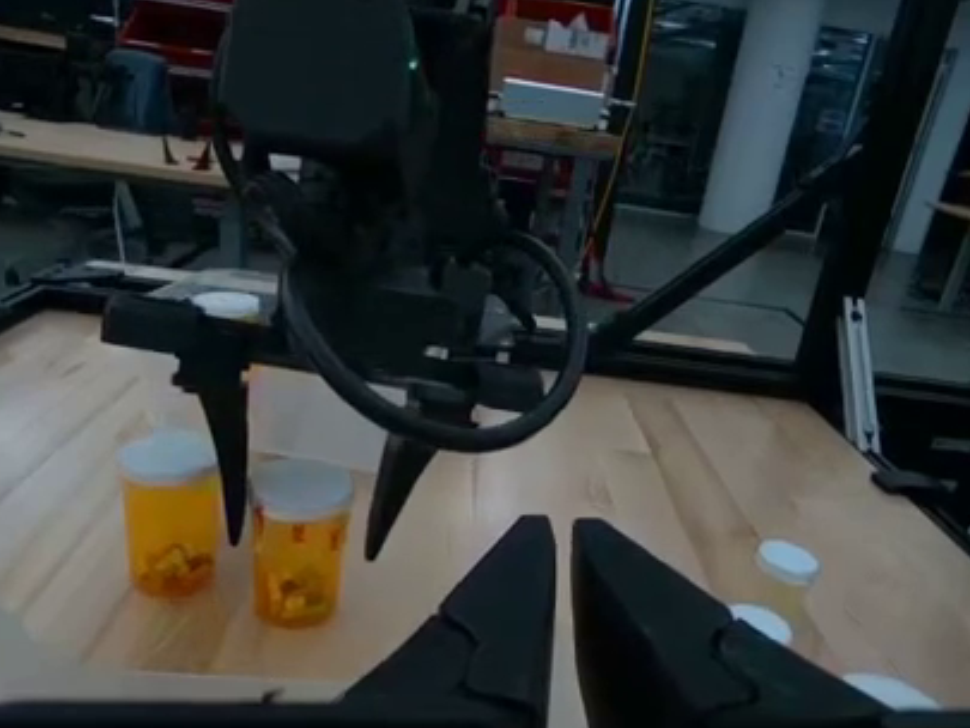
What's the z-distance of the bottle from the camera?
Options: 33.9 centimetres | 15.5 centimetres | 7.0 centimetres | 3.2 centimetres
33.9 centimetres
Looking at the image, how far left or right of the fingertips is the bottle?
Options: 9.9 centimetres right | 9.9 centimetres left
9.9 centimetres left
